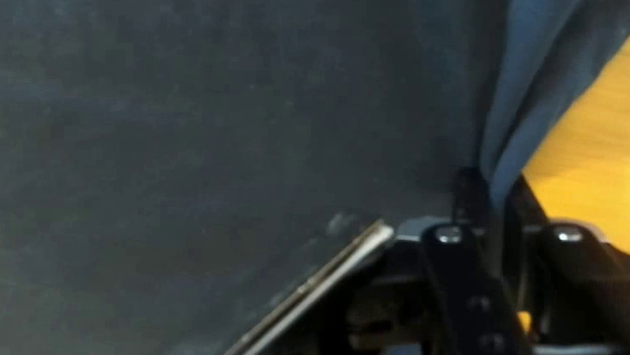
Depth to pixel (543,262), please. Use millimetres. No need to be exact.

117 millimetres

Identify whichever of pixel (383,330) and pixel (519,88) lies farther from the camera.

pixel (519,88)

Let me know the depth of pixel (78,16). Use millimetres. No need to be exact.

164 millimetres

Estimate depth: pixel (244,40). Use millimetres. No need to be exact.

166 millimetres

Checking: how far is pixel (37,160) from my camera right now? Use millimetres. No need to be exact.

177 millimetres

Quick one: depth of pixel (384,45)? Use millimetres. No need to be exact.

164 millimetres

